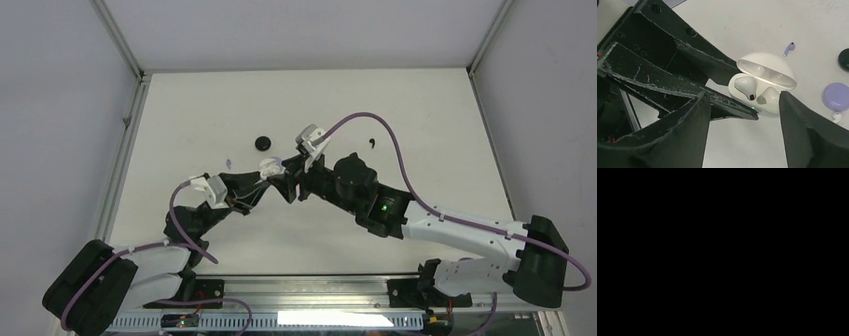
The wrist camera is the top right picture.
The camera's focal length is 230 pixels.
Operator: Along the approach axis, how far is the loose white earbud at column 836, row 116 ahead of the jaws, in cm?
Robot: 10
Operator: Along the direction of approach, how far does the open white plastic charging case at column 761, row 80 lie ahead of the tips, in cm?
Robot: 2
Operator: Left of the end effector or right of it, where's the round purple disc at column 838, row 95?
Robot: right
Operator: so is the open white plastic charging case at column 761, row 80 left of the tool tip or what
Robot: no
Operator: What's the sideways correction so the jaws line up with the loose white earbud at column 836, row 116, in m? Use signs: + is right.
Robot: +0.15
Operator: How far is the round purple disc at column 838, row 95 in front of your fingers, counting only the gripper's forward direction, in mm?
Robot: 127
